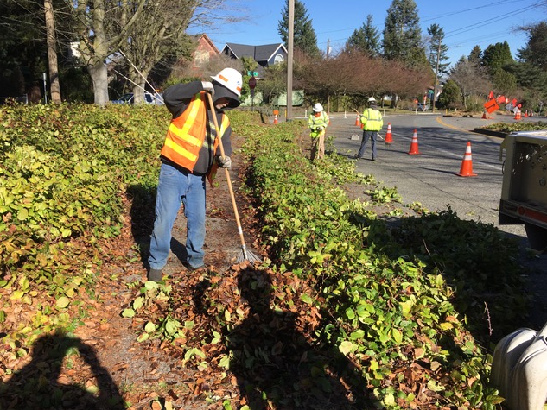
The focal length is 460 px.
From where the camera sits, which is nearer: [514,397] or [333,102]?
[514,397]

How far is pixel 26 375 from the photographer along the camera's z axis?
2927 mm

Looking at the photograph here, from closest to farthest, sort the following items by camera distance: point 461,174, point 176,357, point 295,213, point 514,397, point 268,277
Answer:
1. point 514,397
2. point 176,357
3. point 268,277
4. point 295,213
5. point 461,174

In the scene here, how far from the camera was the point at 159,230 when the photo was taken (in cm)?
426

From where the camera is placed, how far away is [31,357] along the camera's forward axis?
3.10 m

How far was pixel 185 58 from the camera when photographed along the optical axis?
120 ft

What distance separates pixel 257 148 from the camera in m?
12.1

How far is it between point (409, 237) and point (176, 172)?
289 centimetres

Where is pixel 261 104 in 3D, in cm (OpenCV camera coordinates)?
(-129, -1073, 4907)

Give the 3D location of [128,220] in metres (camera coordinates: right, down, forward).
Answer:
(-1.83, 0.20, 5.81)

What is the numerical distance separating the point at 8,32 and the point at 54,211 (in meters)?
22.1

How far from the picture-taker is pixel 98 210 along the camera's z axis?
4850mm

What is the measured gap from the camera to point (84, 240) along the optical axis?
4486 mm

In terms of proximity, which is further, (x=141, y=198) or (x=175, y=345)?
(x=141, y=198)

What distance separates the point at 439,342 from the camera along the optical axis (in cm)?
334

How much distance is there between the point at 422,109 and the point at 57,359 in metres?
72.3

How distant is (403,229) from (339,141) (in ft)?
47.4

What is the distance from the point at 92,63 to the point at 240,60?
40224 millimetres

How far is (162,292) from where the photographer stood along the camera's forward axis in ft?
13.6

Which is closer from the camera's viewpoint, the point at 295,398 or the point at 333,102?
the point at 295,398

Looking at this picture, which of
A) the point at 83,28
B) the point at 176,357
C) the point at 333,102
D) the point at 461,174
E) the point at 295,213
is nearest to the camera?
the point at 176,357

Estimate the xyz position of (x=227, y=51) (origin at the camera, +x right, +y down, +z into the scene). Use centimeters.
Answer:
(-680, -2282, 6858)

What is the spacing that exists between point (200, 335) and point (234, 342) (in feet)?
1.13
